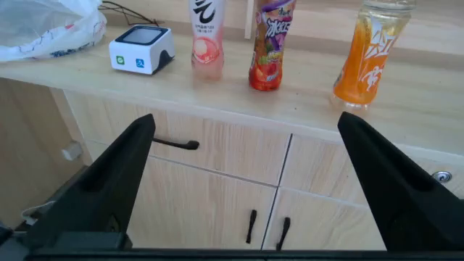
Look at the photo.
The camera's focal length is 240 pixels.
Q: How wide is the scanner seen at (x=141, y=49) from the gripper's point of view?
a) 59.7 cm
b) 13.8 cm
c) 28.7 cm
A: b
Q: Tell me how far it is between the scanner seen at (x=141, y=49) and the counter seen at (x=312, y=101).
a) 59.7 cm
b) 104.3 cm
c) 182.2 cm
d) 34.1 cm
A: d
